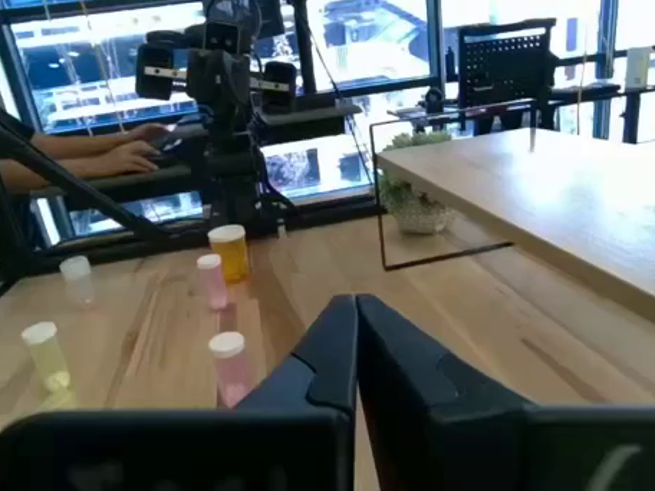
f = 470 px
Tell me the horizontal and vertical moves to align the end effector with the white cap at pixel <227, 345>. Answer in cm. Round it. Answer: Left: 8 centimeters / down: 15 centimeters.
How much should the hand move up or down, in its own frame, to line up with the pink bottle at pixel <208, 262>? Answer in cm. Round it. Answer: Down: 16 centimeters.
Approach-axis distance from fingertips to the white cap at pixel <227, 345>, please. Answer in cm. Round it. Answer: 20 centimeters.
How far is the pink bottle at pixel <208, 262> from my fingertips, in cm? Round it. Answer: 43 centimeters.
